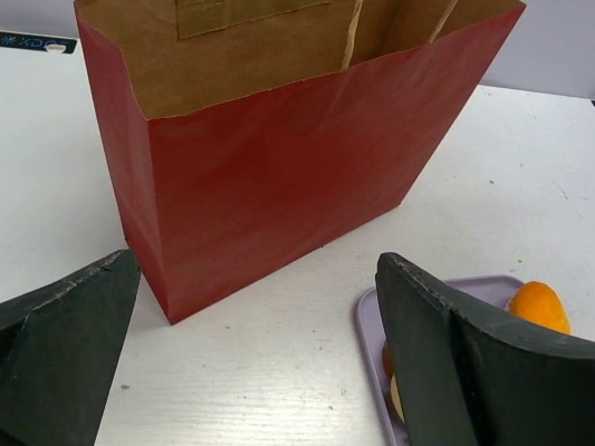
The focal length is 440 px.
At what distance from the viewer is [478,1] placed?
367 mm

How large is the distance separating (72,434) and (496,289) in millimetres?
507

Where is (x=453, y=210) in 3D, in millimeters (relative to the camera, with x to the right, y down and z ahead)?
(202, -17, 581)

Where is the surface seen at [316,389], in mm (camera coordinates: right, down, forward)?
(17, 156, 415)

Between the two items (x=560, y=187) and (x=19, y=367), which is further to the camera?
(x=560, y=187)

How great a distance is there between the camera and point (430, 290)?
106 mm

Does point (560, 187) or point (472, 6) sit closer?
point (472, 6)

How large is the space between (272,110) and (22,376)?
197mm

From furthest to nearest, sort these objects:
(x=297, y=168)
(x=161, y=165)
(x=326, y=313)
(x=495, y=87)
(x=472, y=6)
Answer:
(x=495, y=87) > (x=326, y=313) > (x=472, y=6) > (x=297, y=168) > (x=161, y=165)

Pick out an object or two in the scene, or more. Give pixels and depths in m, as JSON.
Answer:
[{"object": "bag", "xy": [257, 264], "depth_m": 0.425}, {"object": "orange bun", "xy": [538, 303], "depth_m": 0.459}]

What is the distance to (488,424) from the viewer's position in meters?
0.076

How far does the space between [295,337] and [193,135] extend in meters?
0.271

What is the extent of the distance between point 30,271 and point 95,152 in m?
0.165

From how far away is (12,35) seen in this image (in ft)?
1.927

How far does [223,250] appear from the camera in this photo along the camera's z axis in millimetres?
354

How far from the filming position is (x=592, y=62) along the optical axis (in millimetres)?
746

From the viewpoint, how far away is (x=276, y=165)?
0.300 m

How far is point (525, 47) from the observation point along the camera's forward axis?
0.708m
